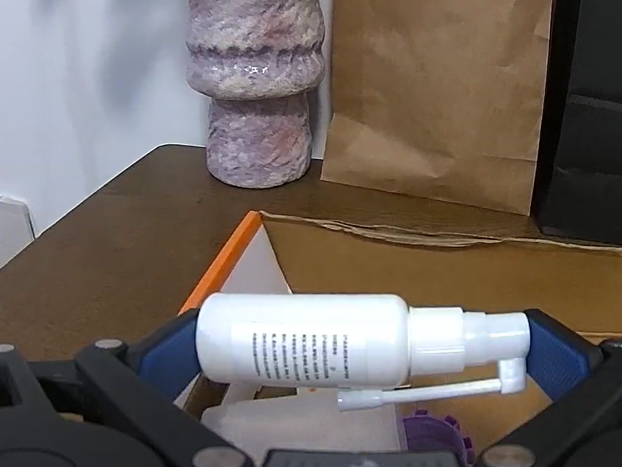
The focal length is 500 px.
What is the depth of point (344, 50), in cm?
47.0
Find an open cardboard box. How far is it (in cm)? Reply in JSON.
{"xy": [502, 274], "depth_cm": 29.3}
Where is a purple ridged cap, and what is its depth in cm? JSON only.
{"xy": [432, 434], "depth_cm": 20.8}
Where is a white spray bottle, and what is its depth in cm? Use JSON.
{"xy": [302, 346], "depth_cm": 12.3}
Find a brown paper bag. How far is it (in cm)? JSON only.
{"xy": [436, 61], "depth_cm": 43.5}
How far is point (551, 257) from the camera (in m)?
0.283
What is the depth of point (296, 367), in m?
0.123
